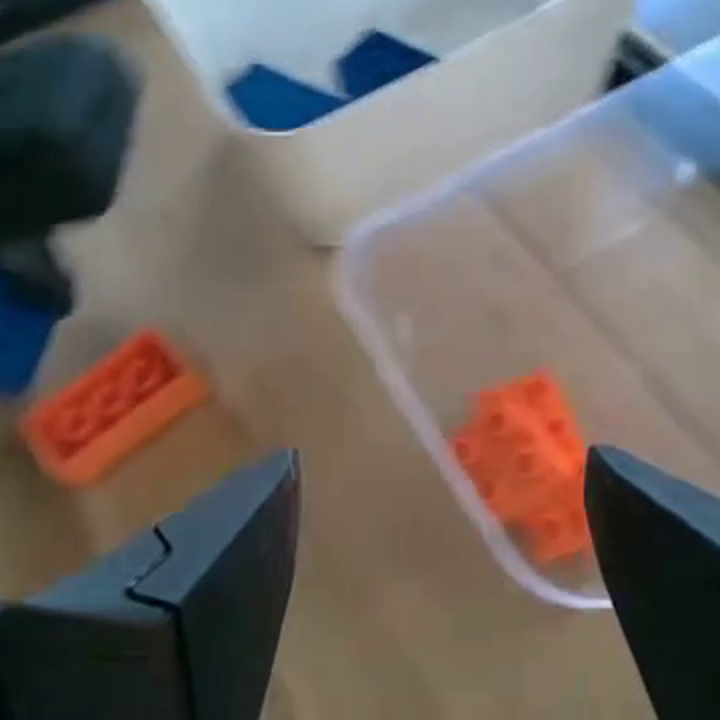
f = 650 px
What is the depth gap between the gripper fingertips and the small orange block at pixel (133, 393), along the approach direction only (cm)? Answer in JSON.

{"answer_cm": 14.9}

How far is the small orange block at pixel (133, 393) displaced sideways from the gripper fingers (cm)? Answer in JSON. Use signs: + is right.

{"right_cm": -11.7}

